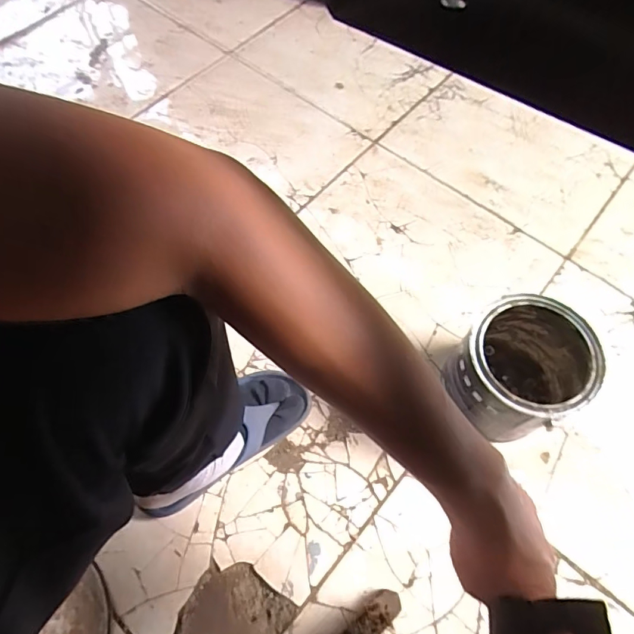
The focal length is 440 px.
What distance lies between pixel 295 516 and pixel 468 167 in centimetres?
64.7

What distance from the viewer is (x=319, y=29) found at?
0.920 meters

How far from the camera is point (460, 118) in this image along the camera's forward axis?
0.847 m

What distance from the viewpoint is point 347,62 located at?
90.0cm

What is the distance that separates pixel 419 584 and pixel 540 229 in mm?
576

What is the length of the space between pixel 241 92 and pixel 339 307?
2.606 feet

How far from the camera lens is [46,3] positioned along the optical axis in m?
0.862

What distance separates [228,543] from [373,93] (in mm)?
820

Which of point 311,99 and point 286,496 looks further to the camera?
point 311,99

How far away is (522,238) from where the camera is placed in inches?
29.21

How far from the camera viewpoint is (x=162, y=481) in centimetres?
38.7

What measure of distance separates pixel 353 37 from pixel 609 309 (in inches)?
28.08

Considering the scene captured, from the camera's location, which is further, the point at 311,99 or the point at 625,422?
the point at 311,99

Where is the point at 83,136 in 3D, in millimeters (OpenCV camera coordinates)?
(-87, -67, 167)

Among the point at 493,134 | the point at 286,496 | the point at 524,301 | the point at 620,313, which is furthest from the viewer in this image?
the point at 493,134

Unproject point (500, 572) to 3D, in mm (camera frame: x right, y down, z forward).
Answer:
(117, 163, 283)

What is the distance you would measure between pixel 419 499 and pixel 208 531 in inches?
10.95

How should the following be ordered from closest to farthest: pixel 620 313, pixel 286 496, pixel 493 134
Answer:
pixel 286 496
pixel 620 313
pixel 493 134

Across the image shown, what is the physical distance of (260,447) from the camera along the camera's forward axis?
58.4 centimetres

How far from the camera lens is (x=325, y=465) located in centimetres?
60.8

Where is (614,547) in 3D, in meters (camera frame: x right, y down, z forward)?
(0.373, 0.290, 0.559)

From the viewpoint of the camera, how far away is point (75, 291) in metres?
0.160

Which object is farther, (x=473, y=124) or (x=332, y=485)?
(x=473, y=124)
